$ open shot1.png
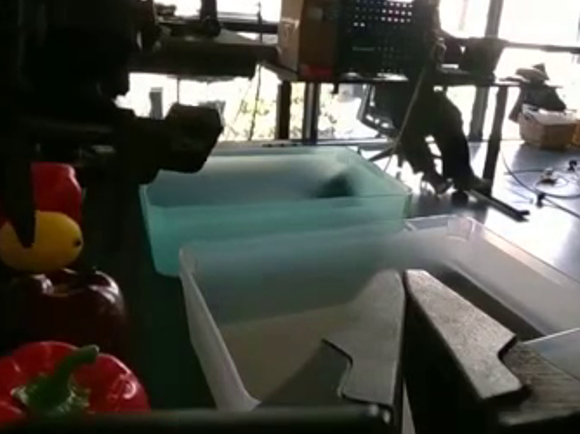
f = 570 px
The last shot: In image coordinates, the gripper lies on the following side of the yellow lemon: right.
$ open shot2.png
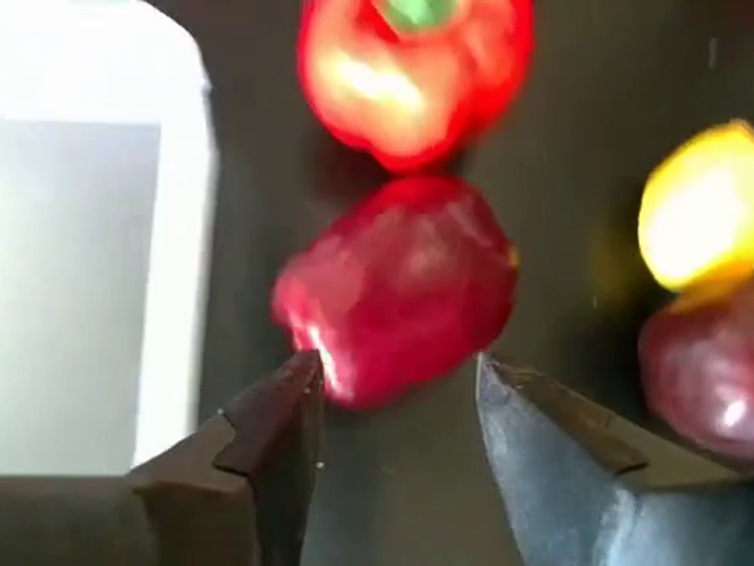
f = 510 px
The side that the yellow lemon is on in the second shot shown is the right.
